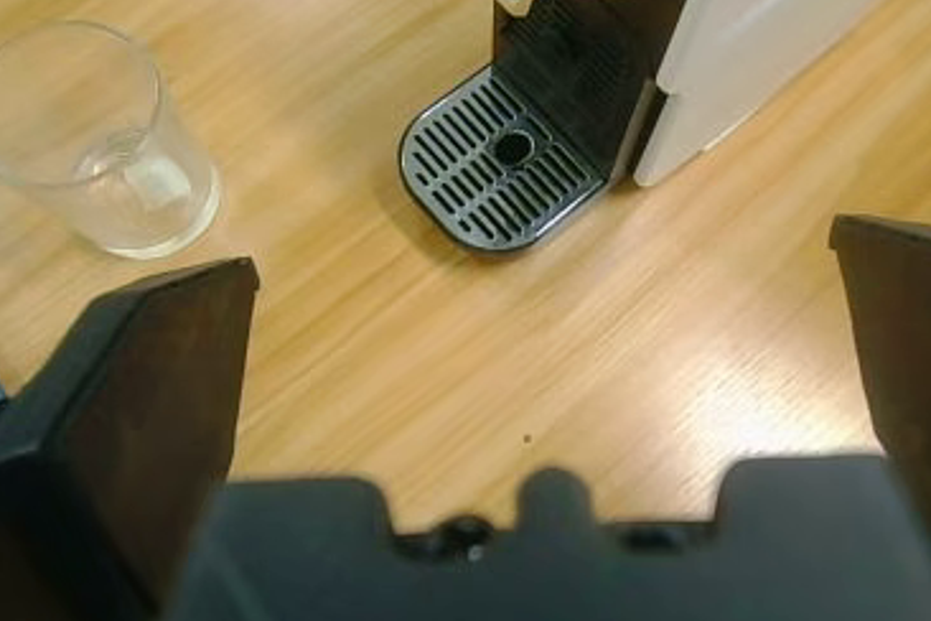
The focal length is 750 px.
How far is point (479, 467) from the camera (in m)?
0.344
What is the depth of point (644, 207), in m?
0.386
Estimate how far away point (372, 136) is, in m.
0.384
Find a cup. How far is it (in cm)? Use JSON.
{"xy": [69, 108], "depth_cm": 33.3}
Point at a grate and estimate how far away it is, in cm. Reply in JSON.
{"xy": [489, 166], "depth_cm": 35.8}
